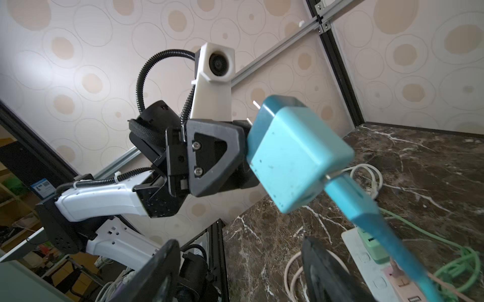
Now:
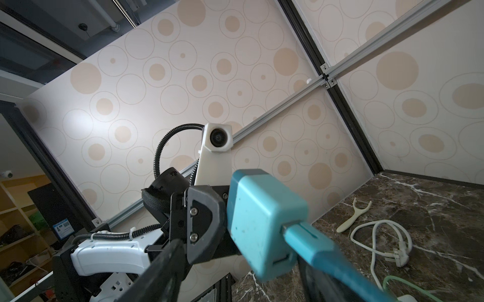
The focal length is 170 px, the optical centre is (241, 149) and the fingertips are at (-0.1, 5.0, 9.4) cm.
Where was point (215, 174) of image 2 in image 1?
[214, 109]
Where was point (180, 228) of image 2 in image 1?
[181, 163]
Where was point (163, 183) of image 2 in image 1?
[153, 116]
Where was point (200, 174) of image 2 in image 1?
[196, 108]
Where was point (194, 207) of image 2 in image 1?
[197, 141]
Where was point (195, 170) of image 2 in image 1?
[190, 104]
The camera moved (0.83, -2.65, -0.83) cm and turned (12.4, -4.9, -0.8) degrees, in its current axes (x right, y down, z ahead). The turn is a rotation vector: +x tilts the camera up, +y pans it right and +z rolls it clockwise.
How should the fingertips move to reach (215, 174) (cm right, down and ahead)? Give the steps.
In image 1: (214, 109)
Lens distortion: small, but non-square pixels can throw off triangulation
Depth ≈ 20.6 cm
Right of the camera ≈ -3.2 cm
Down from the camera ≈ 2.8 cm
From the fingertips = (right, down, depth) - fingertips = (-3.2, 2.8, 20.6) - (-0.1, 5.0, 9.4) = (-3.1, -2.2, 11.2) cm
If I closed now, would that point be between the fingertips? no
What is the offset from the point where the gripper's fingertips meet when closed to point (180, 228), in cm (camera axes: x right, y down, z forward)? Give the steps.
In image 1: (181, 163)
Lens distortion: small, but non-square pixels can throw off triangulation
Depth ≈ 17.4 cm
Right of the camera ≈ -6.3 cm
Down from the camera ≈ 7.6 cm
From the fingertips = (right, down, depth) - fingertips = (-6.3, 7.6, 17.4) - (-0.1, 5.0, 9.4) = (-6.2, 2.6, 8.0) cm
If I closed now, would that point be between the fingertips? no
